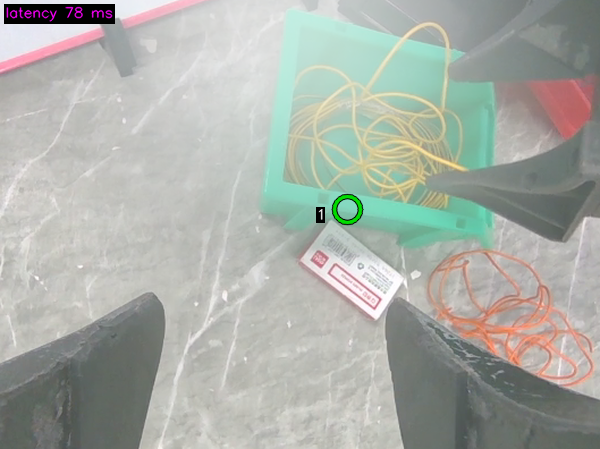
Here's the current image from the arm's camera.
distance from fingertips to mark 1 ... 146 millimeters
